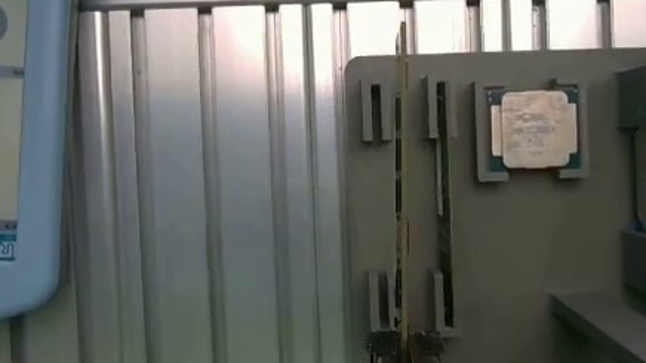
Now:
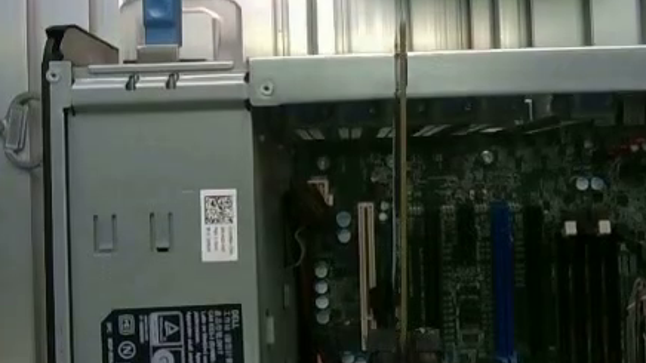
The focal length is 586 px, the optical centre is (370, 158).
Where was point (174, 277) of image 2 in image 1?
out of view
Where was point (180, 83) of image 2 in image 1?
out of view
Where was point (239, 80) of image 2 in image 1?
out of view
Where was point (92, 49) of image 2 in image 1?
out of view
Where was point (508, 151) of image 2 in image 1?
out of view
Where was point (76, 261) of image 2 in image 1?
out of view
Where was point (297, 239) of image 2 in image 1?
out of view
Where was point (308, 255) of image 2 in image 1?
out of view
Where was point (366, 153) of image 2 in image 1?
out of view
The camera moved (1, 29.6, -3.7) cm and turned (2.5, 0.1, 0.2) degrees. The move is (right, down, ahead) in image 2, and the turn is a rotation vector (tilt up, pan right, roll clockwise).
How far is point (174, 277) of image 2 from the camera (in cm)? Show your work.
In image 1: out of view, so can't triangulate
Depth: about 20.9 cm
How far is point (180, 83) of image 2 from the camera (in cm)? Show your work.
In image 1: out of view, so can't triangulate
Depth: about 20.7 cm
